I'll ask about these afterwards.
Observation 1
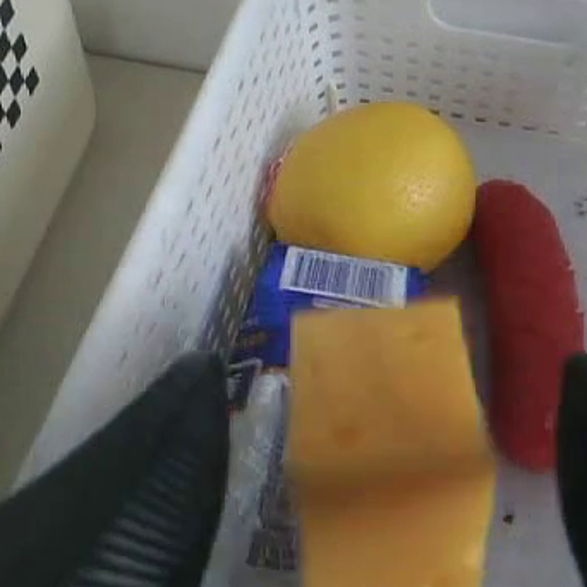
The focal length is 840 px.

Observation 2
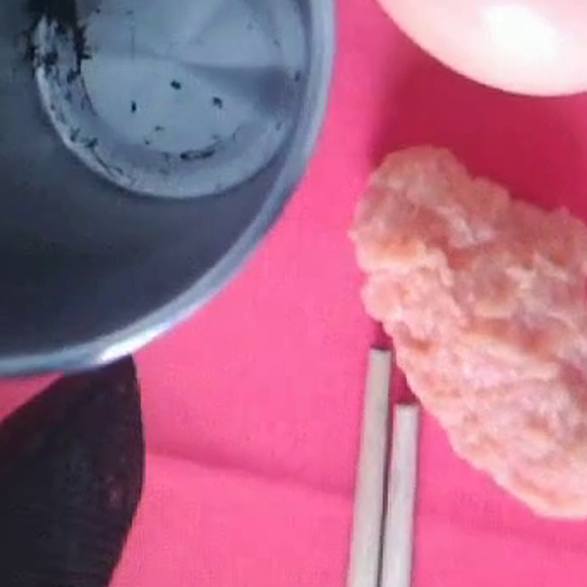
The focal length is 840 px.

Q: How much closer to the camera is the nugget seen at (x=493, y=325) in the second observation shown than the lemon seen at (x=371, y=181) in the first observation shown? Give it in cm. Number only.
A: 8.7
